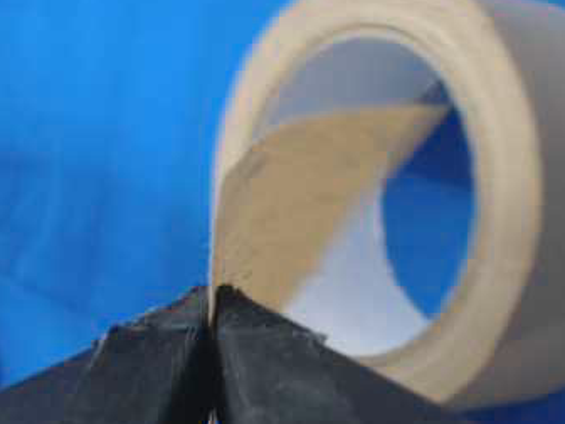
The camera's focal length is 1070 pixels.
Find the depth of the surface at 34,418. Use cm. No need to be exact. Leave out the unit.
8
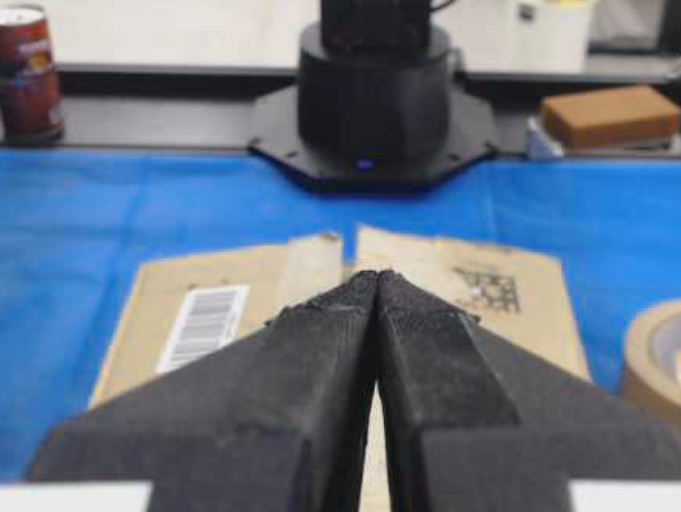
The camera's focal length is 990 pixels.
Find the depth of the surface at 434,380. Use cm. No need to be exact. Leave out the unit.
9
